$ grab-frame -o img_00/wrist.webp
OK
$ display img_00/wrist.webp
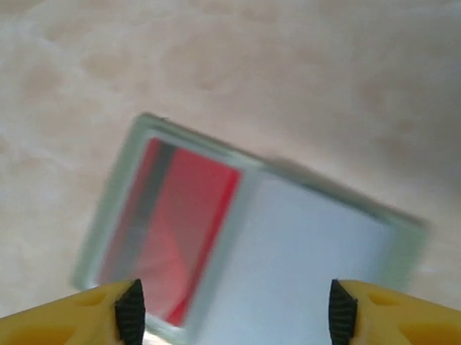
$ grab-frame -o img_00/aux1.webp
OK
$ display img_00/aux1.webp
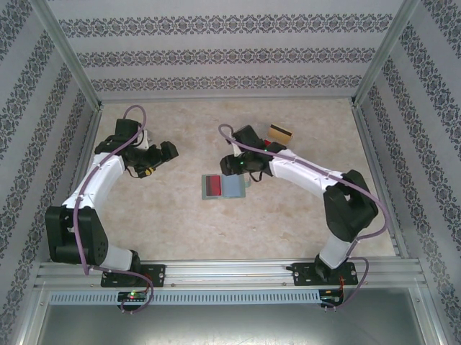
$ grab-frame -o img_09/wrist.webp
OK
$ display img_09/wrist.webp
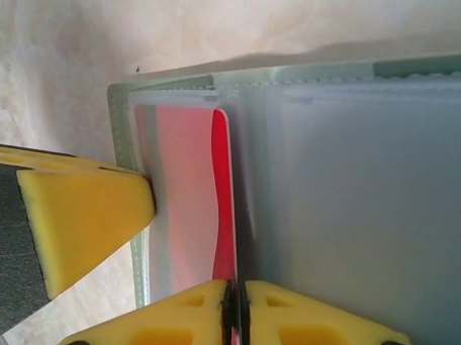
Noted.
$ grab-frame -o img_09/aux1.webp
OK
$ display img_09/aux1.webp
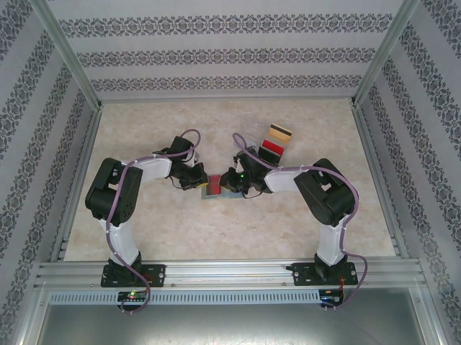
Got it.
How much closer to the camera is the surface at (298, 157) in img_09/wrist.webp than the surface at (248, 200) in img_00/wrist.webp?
12.0 centimetres

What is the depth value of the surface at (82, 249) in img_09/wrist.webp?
11.0 centimetres

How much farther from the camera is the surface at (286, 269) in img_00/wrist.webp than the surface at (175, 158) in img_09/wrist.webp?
7.4 centimetres

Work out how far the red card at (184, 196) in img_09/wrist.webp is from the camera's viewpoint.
11.5 centimetres

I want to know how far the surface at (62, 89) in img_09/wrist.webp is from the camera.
17.9 centimetres

